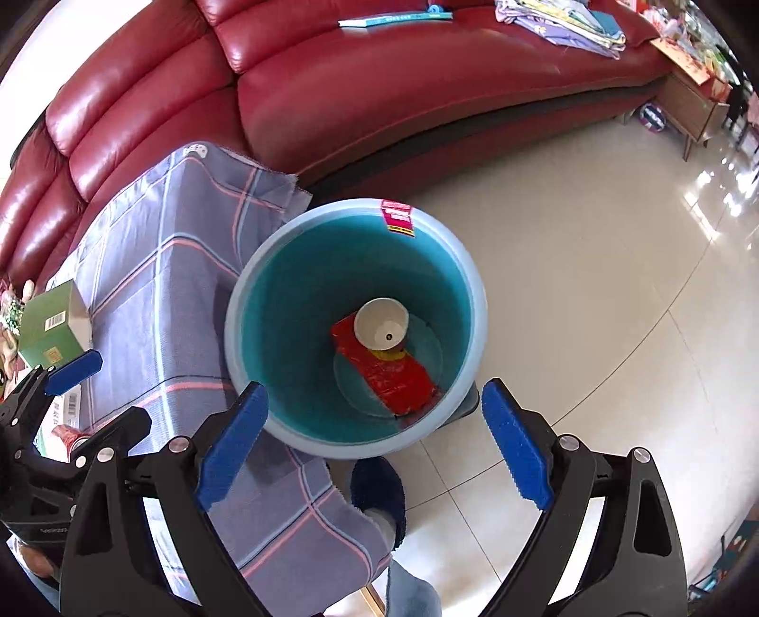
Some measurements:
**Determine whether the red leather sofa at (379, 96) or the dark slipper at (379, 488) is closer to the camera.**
The red leather sofa

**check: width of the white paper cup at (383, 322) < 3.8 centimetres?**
No

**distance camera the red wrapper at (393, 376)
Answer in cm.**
43.3 centimetres

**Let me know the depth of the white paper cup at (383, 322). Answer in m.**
0.392 metres

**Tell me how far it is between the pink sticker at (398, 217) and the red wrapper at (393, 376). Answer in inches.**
10.0 inches

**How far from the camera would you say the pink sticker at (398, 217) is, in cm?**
26.5 centimetres

